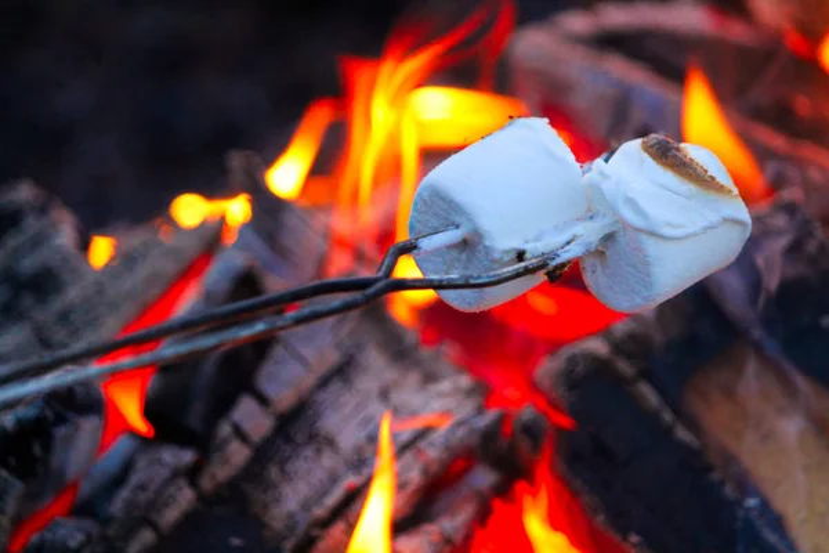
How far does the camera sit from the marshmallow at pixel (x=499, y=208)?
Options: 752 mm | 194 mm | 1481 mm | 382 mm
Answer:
194 mm
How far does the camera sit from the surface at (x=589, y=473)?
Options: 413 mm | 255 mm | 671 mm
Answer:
255 mm
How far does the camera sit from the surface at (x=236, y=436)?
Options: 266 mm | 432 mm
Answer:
266 mm
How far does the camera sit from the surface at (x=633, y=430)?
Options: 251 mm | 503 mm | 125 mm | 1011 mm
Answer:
251 mm
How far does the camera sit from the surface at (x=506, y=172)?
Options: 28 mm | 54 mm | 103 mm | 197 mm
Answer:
197 mm
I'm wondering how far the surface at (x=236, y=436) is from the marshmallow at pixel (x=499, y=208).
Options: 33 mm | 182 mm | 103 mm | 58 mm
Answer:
103 mm
